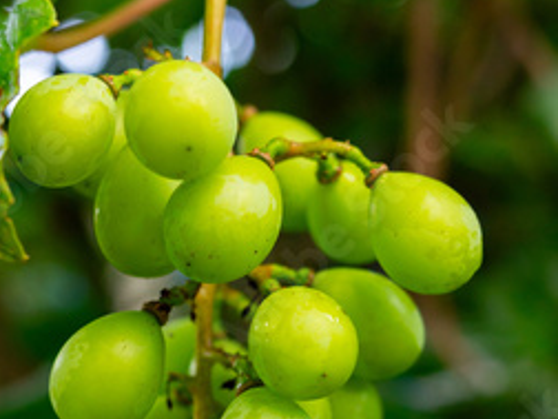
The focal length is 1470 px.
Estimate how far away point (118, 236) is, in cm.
26.0
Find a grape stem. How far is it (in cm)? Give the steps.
Location: (322, 154)
Edge pixels: (251, 151), (386, 167)
Apparent span = √((386 - 251)² + (167 - 151)²) = 136 px
Physical span ≈ 2.5 cm
Depth = focal length · physical span / apparent span = 1470 · 2.5 / 136 = 27.0 cm
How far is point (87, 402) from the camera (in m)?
0.257
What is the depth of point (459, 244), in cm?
25.8
